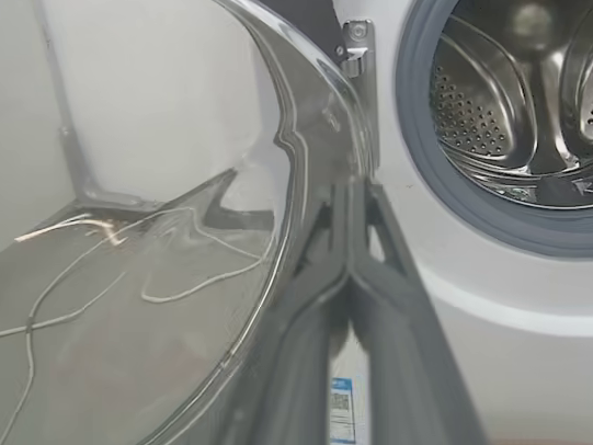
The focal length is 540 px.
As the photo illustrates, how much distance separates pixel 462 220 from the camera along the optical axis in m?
0.525

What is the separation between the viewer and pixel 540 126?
807mm

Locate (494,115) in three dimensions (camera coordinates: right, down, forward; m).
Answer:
(0.316, -0.170, 0.821)

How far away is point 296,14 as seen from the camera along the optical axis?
361 mm

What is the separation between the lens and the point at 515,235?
51.6 centimetres

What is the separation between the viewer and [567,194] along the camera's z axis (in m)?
0.513

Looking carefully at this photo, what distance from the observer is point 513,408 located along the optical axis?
595 mm

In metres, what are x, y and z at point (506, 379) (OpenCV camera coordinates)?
(0.227, 0.171, 0.580)

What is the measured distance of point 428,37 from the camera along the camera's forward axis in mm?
448

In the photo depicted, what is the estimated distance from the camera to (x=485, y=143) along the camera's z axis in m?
0.838

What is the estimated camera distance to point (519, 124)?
816 mm

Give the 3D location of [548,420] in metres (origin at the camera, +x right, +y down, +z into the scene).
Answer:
(0.279, 0.221, 0.592)
